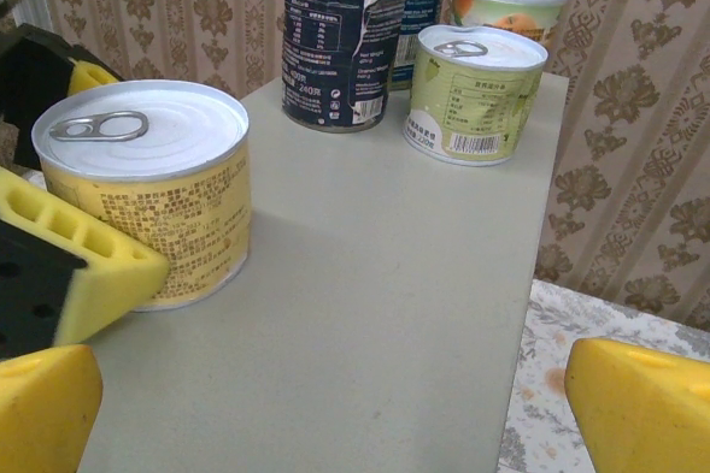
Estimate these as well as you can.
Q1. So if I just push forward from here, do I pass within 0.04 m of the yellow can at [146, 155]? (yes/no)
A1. no

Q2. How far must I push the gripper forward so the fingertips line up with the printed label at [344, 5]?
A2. 0.205 m along the approach axis.

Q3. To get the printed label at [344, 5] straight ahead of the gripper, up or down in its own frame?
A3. It's up.

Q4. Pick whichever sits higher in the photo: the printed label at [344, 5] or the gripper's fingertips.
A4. In the photo, the printed label at [344, 5] appears higher than the gripper's fingertips.

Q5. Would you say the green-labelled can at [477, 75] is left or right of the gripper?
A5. The answer is right.

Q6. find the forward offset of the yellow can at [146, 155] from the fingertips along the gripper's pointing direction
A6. Around 0.073 m forward.

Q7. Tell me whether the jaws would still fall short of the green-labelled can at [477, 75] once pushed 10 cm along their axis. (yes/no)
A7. yes

